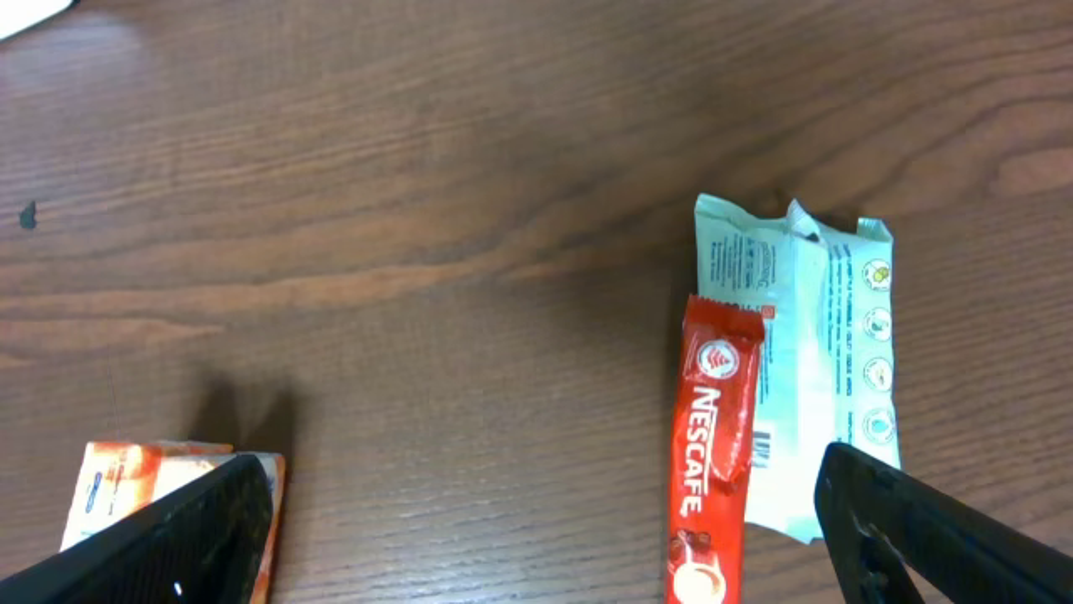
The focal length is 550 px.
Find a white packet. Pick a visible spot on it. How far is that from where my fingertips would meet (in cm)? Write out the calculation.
Where the fingertips would meet: at (530, 499), depth ≈ 9.5 cm
White packet: at (773, 262), depth ≈ 21.8 cm
Forward = object depth − fingertip depth = 21.8 − 9.5 = 12.3 cm
Right of the fingertips ≈ 9.8 cm
Down from the fingertips ≈ -5.0 cm
Distance = √(forward² + right² + down²) = √(12.3² + 9.8² + (-5.0)²) = 16.5 cm
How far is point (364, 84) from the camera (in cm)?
28.9
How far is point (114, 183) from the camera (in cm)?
29.3
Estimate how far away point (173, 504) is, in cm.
7.4
